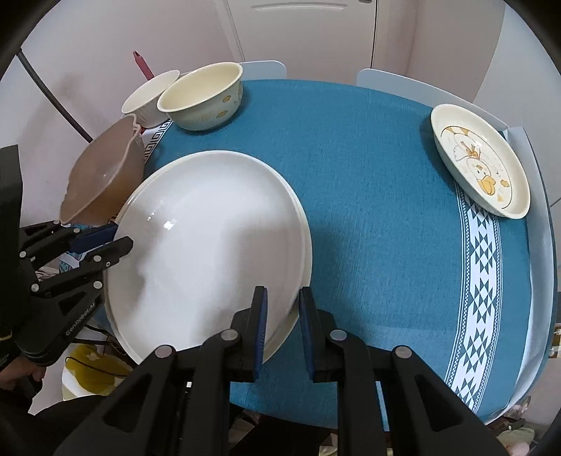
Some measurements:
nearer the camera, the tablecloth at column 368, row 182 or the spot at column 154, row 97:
The tablecloth at column 368, row 182
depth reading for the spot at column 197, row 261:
165 millimeters
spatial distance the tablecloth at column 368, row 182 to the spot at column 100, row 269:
241 millimeters
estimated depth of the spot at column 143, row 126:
274 millimeters
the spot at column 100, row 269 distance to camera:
120 millimeters
